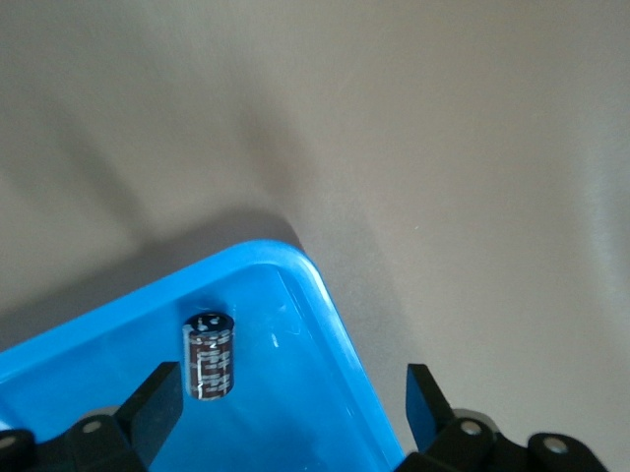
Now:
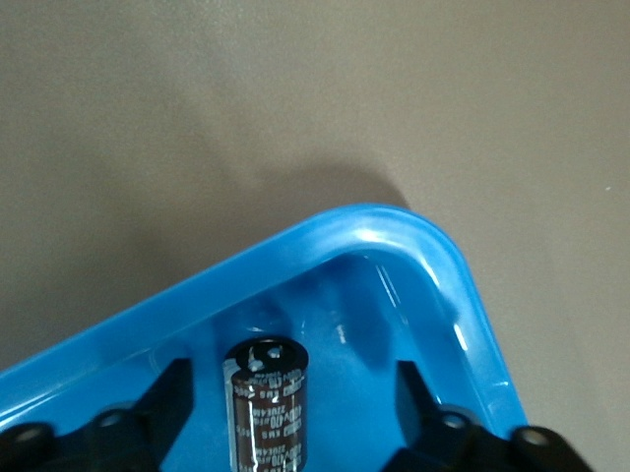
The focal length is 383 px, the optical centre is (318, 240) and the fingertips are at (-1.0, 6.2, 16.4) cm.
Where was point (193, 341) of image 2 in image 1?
[162, 314]
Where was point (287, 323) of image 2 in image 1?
[223, 304]
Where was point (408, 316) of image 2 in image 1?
[297, 303]
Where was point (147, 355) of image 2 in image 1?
[132, 323]
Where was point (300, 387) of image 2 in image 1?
[229, 340]
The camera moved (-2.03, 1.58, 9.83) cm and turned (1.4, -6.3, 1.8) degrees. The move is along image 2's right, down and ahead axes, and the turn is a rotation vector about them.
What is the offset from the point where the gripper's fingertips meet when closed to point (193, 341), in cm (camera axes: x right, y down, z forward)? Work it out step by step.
Match in image 1: (162, 314)
Lens distortion: small
With the camera's turn undone = (162, 314) rotated by (-1.4, 6.3, -1.8) degrees = (211, 325)
Shift in x = 211 − 193 = 18 px
Pixels from centre = 211 − 318 = -107 px
Depth = (focal length × move right − pixels from centre × move ahead) ÷ shift = (383 × (-2.03) − (-107) × 9.83) ÷ 18 = (-777.49 − (-1051.81)) ÷ 18 = 274.32 ÷ 18 = 15.2 cm
Right of the camera = (x − centre x) × depth ÷ focal length = (193 − 318) × 15.2 ÷ 383 = -5.0 cm
Down from the camera = (y − centre y) × depth ÷ focal length = (341 − 240) × 15.2 ÷ 383 = 4.0 cm
From the fingertips = (right, down, depth) − fingertips = (-5.0, 4.0, 15.2) − (-1.0, 6.2, 16.4) = (-4.0, -2.2, -1.2) cm
Between the fingers? no
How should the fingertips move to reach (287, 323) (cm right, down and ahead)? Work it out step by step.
Match in image 1: (223, 304)
Lens distortion: small, but the shift is too small to rely on once the turn is undone
Estimated depth ≈ 14.9 cm
Right of the camera = (x − centre x) × depth ÷ focal length = (287 − 318) × 14.9 ÷ 383 = -1.2 cm
Down from the camera = (y − centre y) × depth ÷ focal length = (323 − 240) × 14.9 ÷ 383 = 3.2 cm
From the fingertips = (right, down, depth) − fingertips = (-1.2, 3.2, 14.9) − (-1.0, 6.2, 16.4) = (-0.2, -3.0, -1.5) cm
Between the fingers? no
